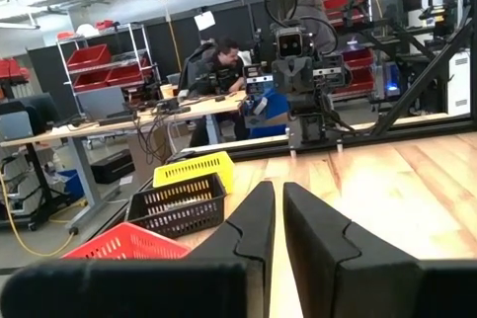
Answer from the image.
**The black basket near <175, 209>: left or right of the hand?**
left

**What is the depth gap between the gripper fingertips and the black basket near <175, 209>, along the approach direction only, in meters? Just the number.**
0.314

